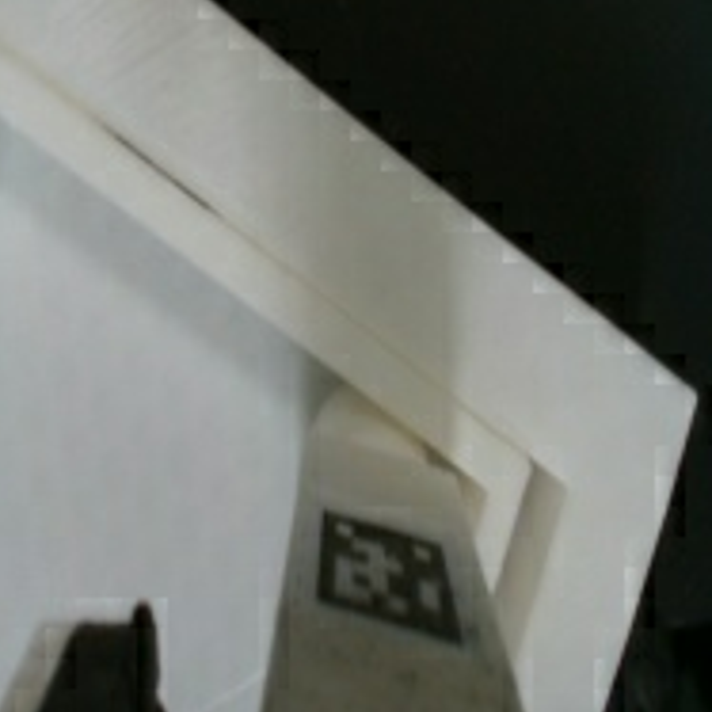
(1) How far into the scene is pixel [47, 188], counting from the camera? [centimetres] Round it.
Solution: 14
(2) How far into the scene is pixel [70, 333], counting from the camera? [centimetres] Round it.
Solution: 14
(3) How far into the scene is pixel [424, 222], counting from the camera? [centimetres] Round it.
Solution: 11
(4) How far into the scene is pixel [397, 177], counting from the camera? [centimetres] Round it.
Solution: 11
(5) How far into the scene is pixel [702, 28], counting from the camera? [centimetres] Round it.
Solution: 14
